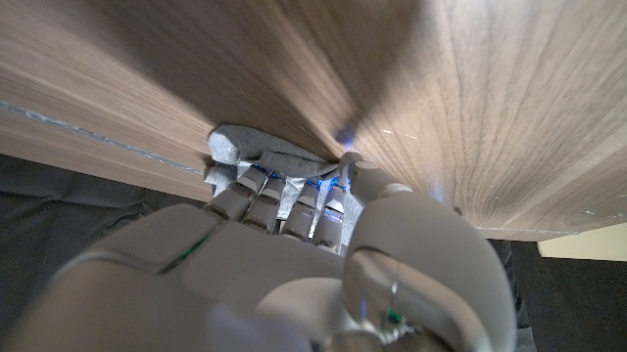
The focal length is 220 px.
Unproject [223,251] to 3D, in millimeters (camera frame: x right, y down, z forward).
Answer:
(-25, 19, 64)

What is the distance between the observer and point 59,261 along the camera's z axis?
1.180 ft

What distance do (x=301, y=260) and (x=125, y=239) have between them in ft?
0.160

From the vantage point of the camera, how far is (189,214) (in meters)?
0.073

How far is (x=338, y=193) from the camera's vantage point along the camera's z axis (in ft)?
0.468

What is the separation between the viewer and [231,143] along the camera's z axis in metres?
0.128

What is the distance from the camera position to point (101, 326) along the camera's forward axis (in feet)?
0.145

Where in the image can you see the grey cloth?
(261,148)

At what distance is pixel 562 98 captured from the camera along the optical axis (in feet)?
0.334

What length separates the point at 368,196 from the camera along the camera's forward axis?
0.087 meters

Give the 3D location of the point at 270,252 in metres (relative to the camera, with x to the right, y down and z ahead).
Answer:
(-0.012, 0.021, 0.068)

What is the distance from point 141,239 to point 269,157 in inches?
3.15

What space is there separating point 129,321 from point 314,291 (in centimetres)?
4.2

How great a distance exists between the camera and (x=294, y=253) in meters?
0.069
